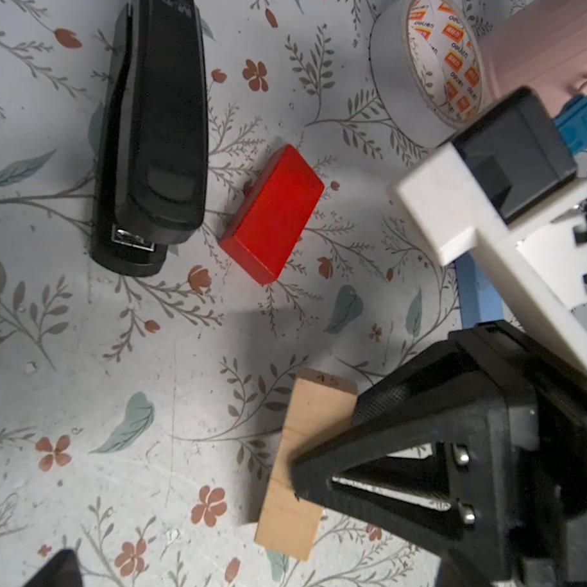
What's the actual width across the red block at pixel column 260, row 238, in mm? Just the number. 32
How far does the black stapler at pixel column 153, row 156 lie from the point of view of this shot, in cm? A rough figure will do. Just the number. 14
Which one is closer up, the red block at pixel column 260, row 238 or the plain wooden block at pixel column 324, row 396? plain wooden block
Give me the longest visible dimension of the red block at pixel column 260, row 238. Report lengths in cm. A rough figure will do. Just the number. 6
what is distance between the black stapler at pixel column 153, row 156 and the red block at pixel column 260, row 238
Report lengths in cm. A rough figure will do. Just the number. 7
